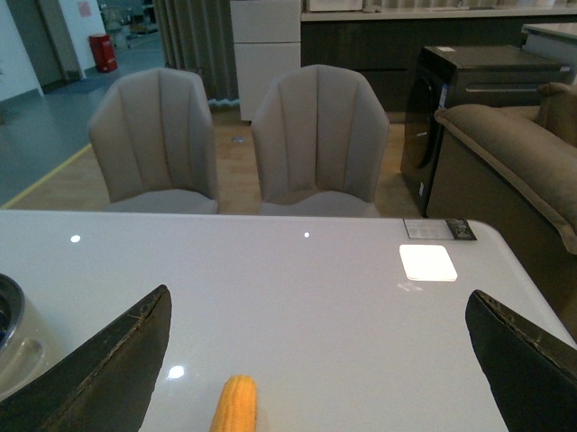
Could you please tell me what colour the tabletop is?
White
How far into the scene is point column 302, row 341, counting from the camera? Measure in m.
Roughly 0.509 m
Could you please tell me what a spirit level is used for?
A spirit level is used to check whether a surface is perfectly horizontal or vertical.
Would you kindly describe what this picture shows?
Two dark gripper fingers reach over a white table with an orange-yellow, elongated object on it, with two pale padded chairs on the far side and cabinets and a black appliance in the background.
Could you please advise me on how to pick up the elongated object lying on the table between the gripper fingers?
Grip it gently across its narrow sides, near the middle, so that it doesn't roll or get squashed.
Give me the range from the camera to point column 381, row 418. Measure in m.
Roughly 0.414 m
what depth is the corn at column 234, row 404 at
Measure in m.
Roughly 0.369 m
